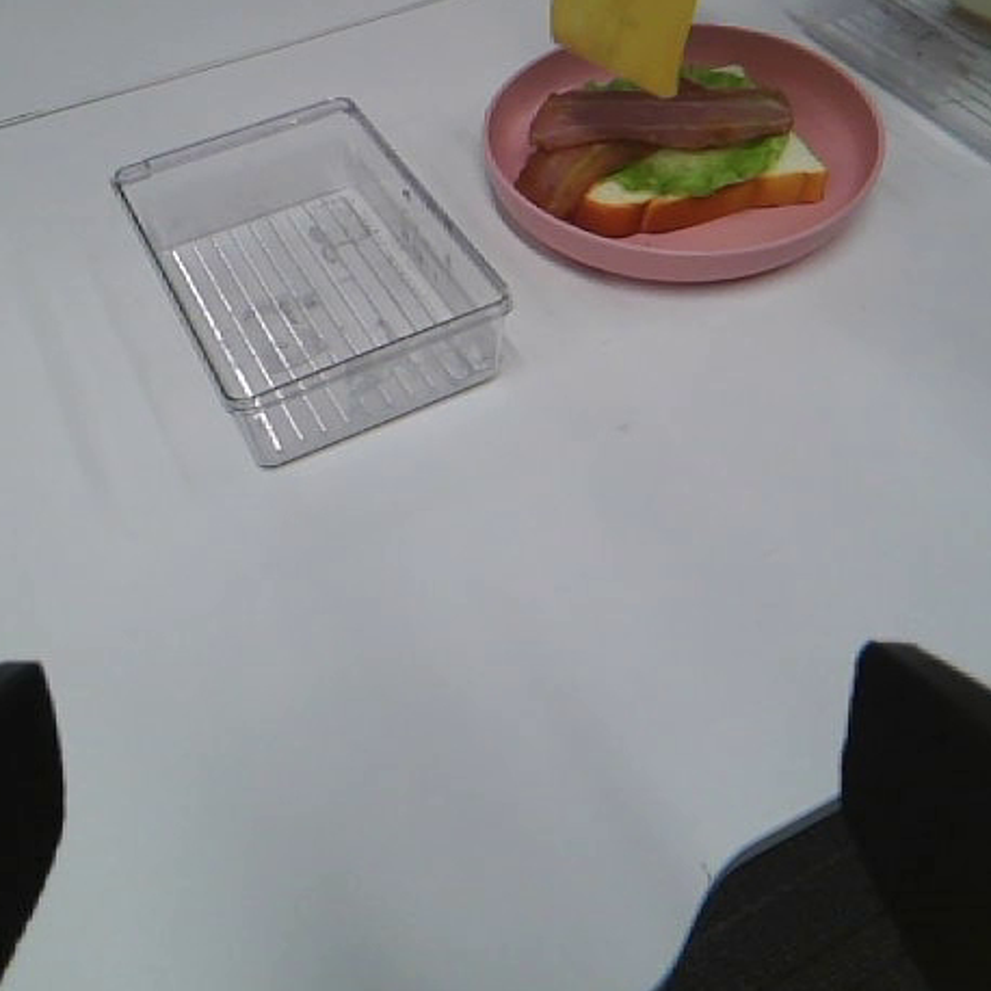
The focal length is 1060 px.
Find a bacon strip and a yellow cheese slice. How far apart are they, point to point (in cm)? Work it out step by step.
Bacon strip: at (697, 120), depth ≈ 55.3 cm
Yellow cheese slice: at (626, 22), depth ≈ 51.8 cm
Difference across the image ≈ 5.6 cm
Depth difference = 55.3 − 51.8 = 3.5 cm
Distance = √(difference across the image² + depth difference²) = √(5.6² + 3.5²) = 6.6 cm
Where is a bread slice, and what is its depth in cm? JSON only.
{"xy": [615, 210], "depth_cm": 54.5}
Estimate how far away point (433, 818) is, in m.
0.364
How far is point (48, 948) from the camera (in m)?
0.344
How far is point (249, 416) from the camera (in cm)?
45.7
